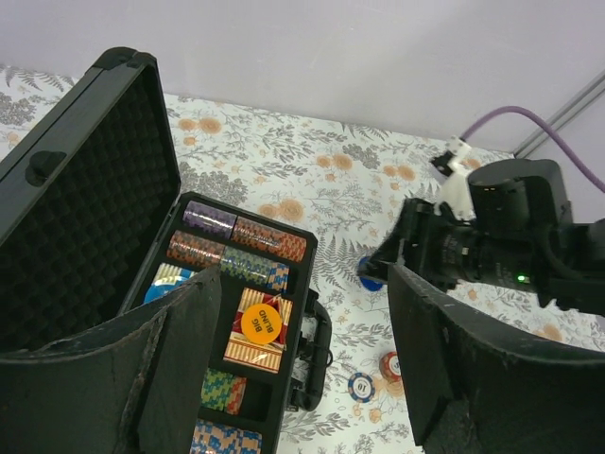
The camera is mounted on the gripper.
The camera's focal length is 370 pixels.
Which is the far one, point 179,384 or point 260,378?
The more distant is point 260,378.
Estimate how far from the lens point 30,238 is.
Its depth is about 0.276 m.
Estimate the camera's range to point 568,270.
Maybe 0.290 m.
